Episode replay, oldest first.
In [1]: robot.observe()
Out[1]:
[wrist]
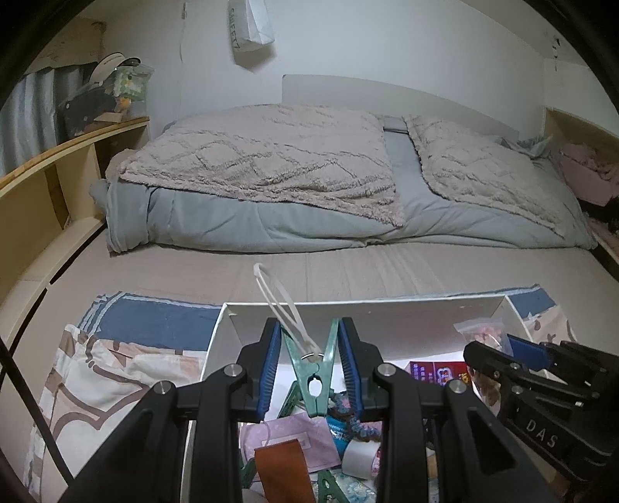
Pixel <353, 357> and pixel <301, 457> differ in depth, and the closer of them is pixel <353, 357>.
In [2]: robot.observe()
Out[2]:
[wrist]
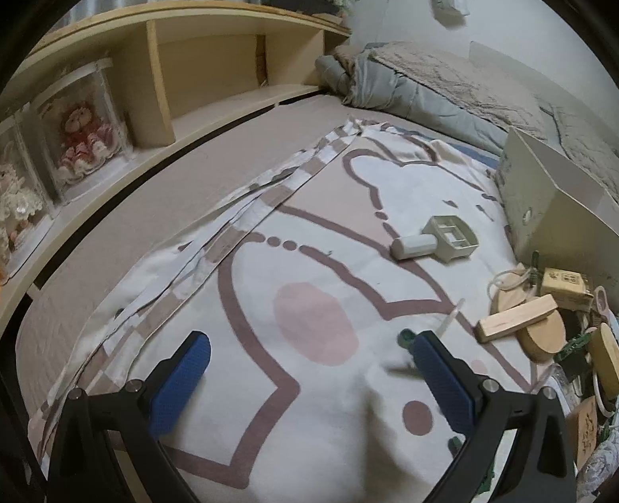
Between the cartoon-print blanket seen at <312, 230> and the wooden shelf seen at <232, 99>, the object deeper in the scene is the wooden shelf.
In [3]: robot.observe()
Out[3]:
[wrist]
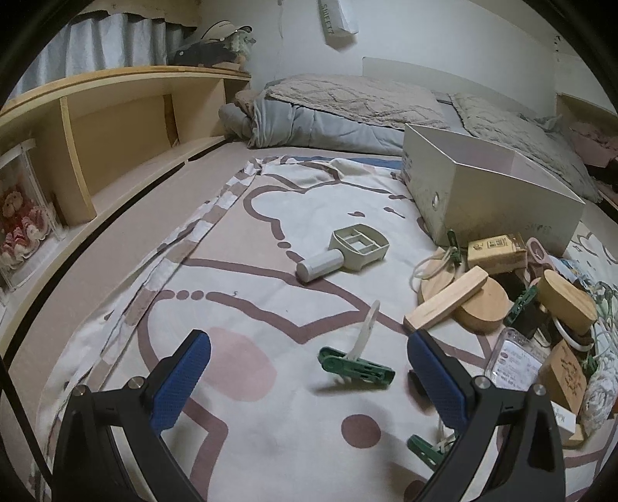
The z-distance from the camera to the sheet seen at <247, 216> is twenty-nine centimetres.
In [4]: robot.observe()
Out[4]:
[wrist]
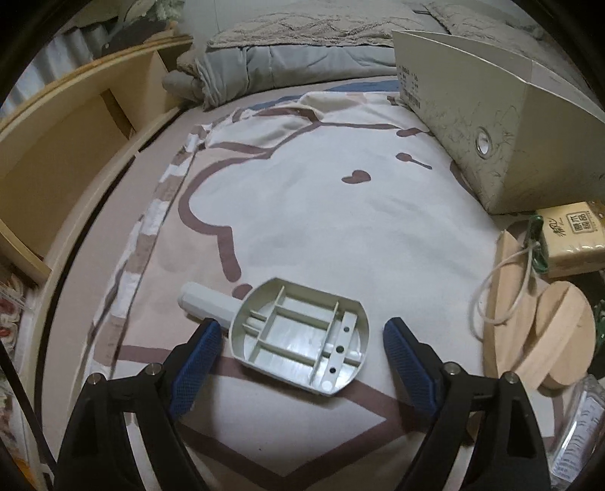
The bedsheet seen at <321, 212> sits seventeen centimetres from the camera.
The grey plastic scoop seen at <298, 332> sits eleven centimetres from the camera.
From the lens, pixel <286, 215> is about seventeen centimetres away.
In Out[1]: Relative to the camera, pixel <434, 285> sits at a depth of forty-two centimetres.
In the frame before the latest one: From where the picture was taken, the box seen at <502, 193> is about twenty-one centimetres away.
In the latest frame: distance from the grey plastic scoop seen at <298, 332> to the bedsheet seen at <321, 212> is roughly nine centimetres
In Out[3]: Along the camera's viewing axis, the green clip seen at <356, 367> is thirteen centimetres out.
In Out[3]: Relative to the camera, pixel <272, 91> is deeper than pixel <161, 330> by forty-eight centimetres.
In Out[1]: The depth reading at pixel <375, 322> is twenty-two centimetres.
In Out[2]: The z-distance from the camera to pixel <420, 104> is fifty-seven centimetres.
